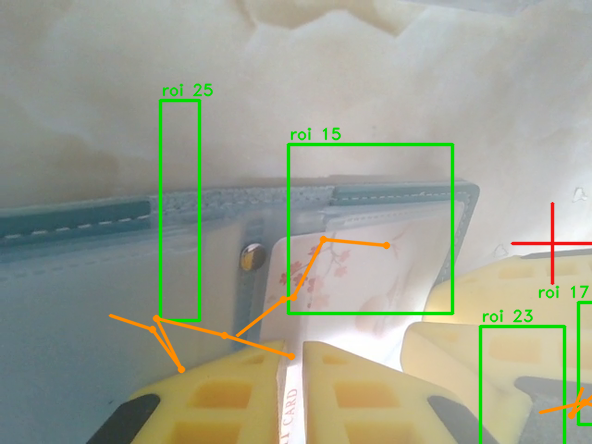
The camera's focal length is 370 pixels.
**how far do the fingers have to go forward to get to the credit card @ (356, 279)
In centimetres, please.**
1.2 centimetres.

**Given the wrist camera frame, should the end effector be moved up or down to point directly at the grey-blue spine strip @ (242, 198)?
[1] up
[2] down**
[1] up

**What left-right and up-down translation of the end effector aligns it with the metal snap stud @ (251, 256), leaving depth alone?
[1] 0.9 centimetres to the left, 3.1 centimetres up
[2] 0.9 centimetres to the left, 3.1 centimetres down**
[1] 0.9 centimetres to the left, 3.1 centimetres up

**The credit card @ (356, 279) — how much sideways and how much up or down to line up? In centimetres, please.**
1.7 centimetres to the right, 1.6 centimetres up.

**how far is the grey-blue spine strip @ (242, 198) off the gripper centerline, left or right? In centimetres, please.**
1.1 centimetres to the left.

